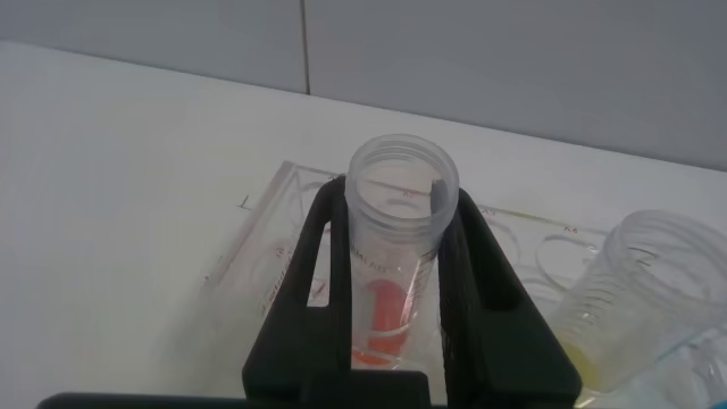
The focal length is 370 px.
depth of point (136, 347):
194 millimetres
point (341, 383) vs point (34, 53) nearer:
point (341, 383)
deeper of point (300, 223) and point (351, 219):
point (300, 223)
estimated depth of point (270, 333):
75 millimetres
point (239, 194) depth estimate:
277 millimetres
